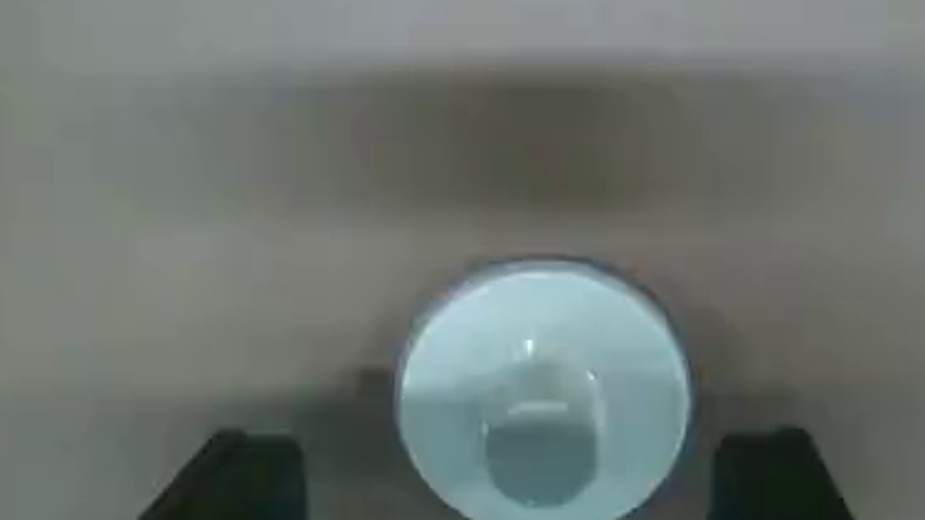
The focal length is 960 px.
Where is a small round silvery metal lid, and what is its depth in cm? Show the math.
Location: (538, 398)
Edges: (395, 399), (691, 399)
Size in the image = 691 - 395 = 296 px
Physical size: about 6.0 cm
Distance = focal length * physical size / size in the image = 960 * 6.0 / 296 = 19.5 cm
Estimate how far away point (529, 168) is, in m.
0.19
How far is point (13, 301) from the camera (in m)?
0.20
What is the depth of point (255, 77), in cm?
19.0
